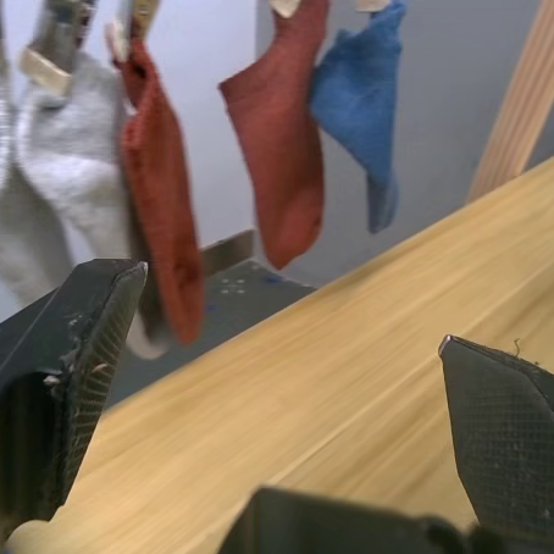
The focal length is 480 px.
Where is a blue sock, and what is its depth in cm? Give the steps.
Location: (355, 78)
Edge pixels: (314, 113), (394, 116)
Size in the image = sqrt((394 - 314)^2 + (116 - 113)^2) = 80 px
Real size: about 5.0 cm
Depth = focal length * real size / size in the image = 480 * 5.0 / 80 = 30.0 cm
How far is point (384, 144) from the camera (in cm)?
29.8
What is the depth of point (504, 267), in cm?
36.9
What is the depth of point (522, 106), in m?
0.502
